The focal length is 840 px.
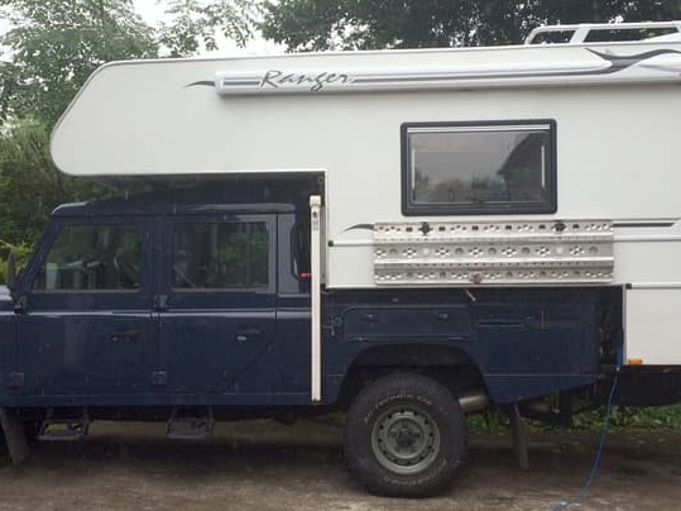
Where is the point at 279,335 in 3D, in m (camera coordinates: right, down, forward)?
(-0.44, 0.58, 6.03)

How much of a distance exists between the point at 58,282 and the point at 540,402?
373 centimetres

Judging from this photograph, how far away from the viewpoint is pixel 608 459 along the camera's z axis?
7299 mm

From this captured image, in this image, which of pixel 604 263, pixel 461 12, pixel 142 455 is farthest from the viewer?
pixel 461 12

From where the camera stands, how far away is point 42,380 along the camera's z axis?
6.11 metres

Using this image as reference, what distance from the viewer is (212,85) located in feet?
19.8

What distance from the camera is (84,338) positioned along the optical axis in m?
6.10

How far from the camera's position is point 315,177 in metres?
6.19

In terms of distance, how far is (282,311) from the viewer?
6.07m

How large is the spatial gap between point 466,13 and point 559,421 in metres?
9.07

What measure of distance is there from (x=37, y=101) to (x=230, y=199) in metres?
4.55

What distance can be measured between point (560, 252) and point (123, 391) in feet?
10.7

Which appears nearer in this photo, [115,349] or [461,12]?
[115,349]

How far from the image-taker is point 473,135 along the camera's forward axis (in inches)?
235

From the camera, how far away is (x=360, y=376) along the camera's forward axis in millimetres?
6331

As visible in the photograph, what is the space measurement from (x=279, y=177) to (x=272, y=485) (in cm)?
236

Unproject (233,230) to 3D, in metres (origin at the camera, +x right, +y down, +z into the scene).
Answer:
(-0.79, -0.18, 6.17)

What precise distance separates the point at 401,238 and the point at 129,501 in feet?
8.94

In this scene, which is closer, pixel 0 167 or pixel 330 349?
pixel 330 349

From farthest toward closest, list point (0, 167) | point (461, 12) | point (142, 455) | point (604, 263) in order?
point (461, 12)
point (0, 167)
point (142, 455)
point (604, 263)

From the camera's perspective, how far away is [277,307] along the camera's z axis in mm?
6083

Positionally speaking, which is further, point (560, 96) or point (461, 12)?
point (461, 12)

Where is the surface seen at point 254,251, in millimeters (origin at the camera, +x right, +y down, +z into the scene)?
(-630, -33, 6147)
